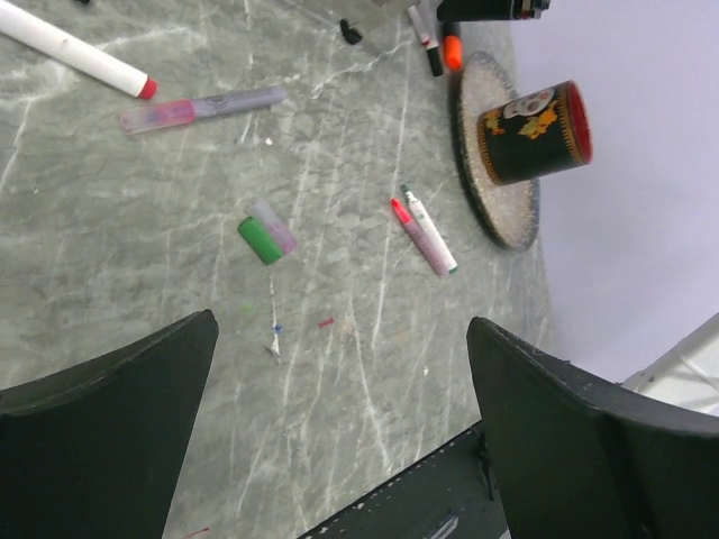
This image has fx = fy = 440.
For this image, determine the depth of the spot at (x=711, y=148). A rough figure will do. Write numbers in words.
Sixty-four centimetres.

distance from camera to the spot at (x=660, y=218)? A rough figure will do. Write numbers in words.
Sixty-eight centimetres.

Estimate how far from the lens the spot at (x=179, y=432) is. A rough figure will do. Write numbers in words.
Twelve centimetres.

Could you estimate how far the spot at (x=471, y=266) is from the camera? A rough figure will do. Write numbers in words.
Fifty-one centimetres.

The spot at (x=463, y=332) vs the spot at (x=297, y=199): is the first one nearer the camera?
No.

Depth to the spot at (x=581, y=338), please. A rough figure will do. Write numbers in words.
Seventy-six centimetres.

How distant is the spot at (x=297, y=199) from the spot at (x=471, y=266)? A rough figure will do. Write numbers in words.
Twenty-seven centimetres.

